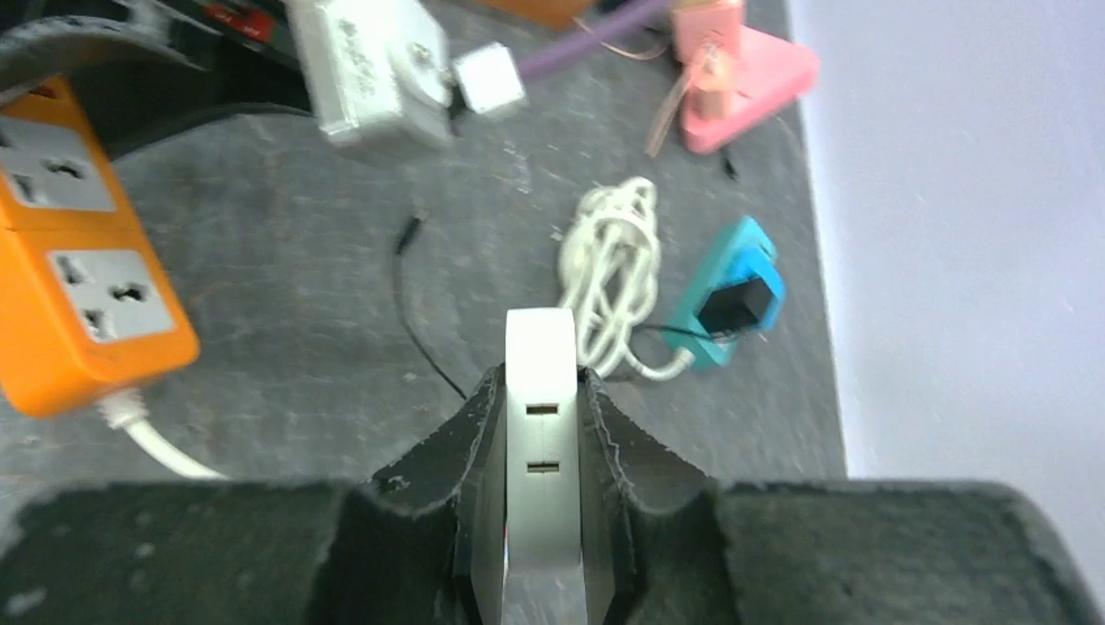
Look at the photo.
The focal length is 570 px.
Before I go further, how long is the black plug at [734, 309], in inches? Digits only.
2
Compute the depth of the black plug at [734, 309] in camera coordinates. Report lengths in inches. Digits only.
17
teleop here, will the black plug at [734, 309] fit between the pads at 1 inch open? Yes or no?
no
How far into the scene is the blue adapter, counting from the camera, in inches? Digits only.
19
